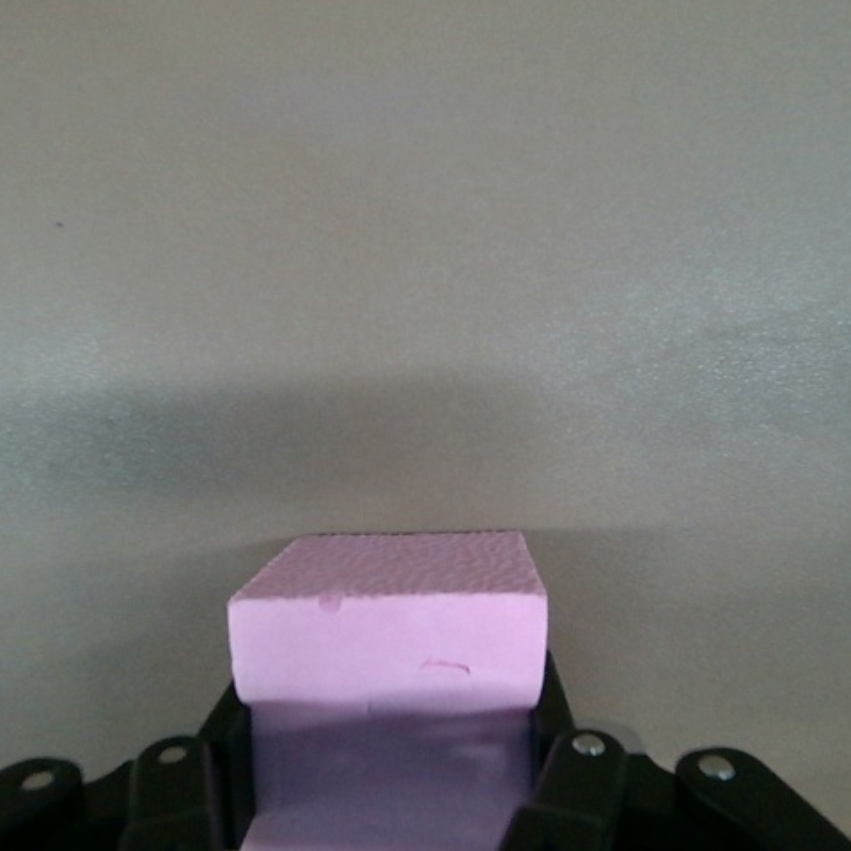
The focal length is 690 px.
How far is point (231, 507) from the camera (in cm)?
18.8
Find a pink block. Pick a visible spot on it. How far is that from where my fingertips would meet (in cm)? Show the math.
Where the fingertips would meet: at (400, 678), depth ≈ 16.4 cm
Pink block: at (364, 624), depth ≈ 12.6 cm
Forward = object depth - fingertip depth = 12.6 - 16.4 = -3.8 cm
Right of the fingertips ≈ -0.4 cm
Down from the fingertips ≈ -2.4 cm
Straight-line distance = sqrt(forward^2 + right^2 + down^2) = sqrt((-3.8)^2 + (-0.4)^2 + (-2.4)^2) = 4.5 cm
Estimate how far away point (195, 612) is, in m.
0.19
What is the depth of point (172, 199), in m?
0.18
